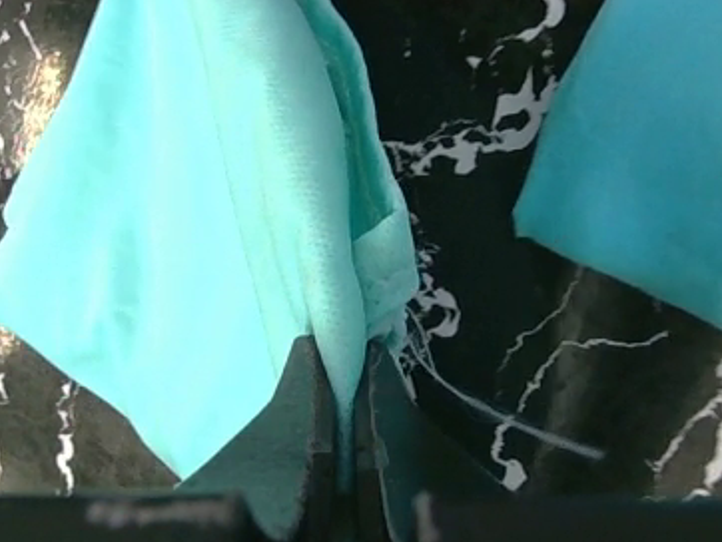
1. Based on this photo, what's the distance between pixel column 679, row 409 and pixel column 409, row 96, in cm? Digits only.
13.5
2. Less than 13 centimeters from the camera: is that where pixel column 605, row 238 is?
No
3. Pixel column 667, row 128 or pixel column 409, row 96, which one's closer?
pixel column 667, row 128
